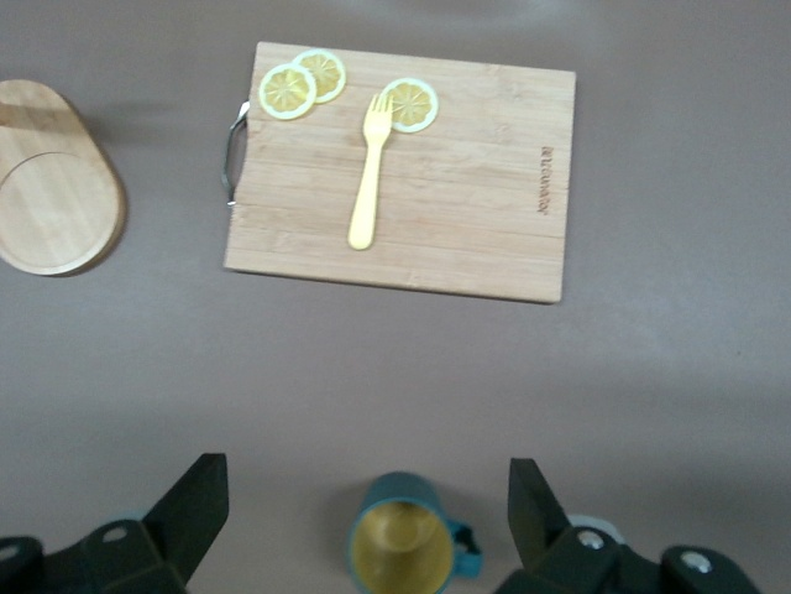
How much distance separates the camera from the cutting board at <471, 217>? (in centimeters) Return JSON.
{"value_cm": 47.3}
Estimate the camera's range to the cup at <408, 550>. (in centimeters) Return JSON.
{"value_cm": 41.7}
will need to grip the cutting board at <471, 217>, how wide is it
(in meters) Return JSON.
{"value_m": 0.324}
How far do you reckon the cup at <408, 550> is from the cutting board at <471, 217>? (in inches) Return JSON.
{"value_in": 12.3}
